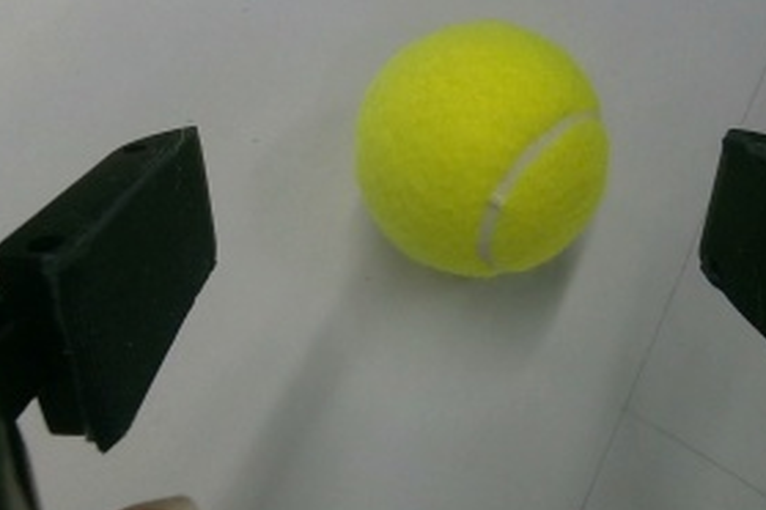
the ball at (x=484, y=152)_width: 6.0cm.
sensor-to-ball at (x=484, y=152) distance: 12.8cm.
